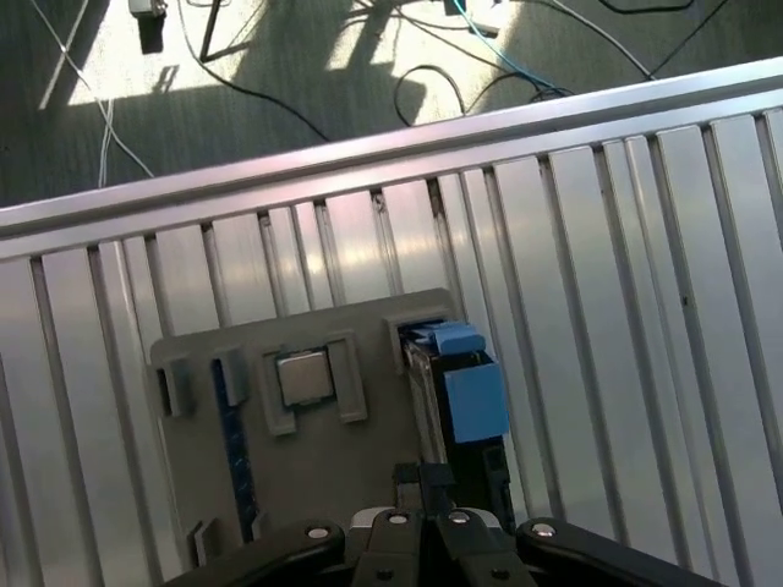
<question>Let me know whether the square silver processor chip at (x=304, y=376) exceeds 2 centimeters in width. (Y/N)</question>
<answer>Y</answer>
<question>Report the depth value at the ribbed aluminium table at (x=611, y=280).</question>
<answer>33.8 centimeters</answer>
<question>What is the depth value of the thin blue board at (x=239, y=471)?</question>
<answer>30.5 centimeters</answer>
